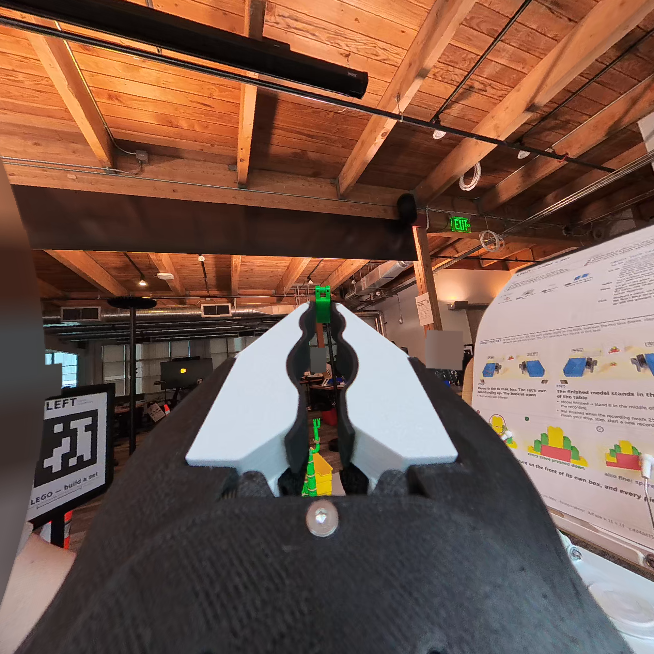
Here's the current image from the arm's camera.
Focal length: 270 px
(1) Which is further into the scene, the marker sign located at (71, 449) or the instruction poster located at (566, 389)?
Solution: The marker sign is more distant.
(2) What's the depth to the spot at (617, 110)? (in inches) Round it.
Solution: I'd say 114 in.
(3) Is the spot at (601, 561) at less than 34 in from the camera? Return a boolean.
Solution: true
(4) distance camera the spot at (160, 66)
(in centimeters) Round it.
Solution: Somewhere near 210 cm.
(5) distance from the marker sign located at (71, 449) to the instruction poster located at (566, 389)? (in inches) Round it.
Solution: Straight line: 42 in.
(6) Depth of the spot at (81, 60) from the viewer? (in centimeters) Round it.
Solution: Depth: 201 cm.
